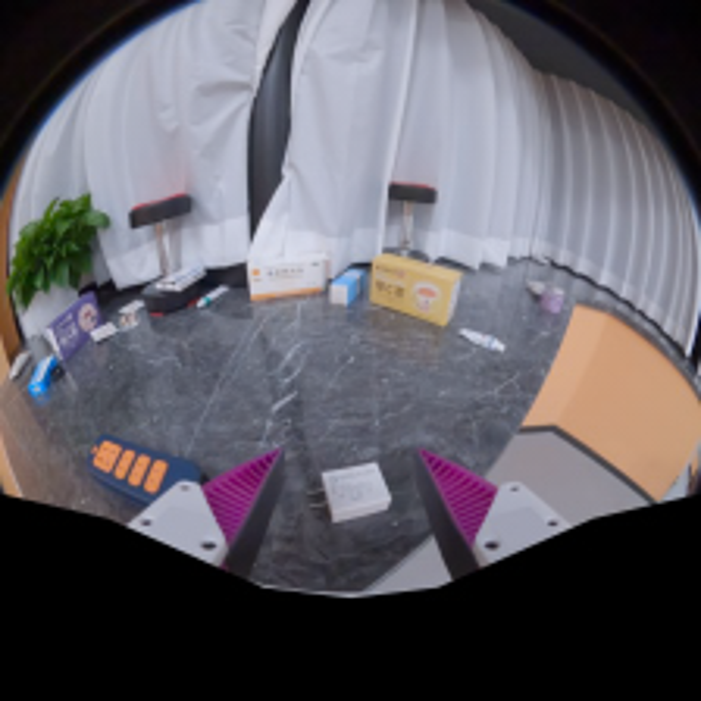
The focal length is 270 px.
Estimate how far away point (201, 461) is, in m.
0.246
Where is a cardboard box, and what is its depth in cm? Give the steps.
Position in the image: (414, 289)
Edges: (407, 313), (419, 264)
Apparent size = sqrt((419 - 407)**2 + (313 - 264)**2) = 50 px
Real size ~ 10.0 cm
Depth = focal length * real size / apparent size = 270 * 10.0 / 50 = 54.0 cm
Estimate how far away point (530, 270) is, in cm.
104.1
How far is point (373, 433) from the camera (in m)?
0.298
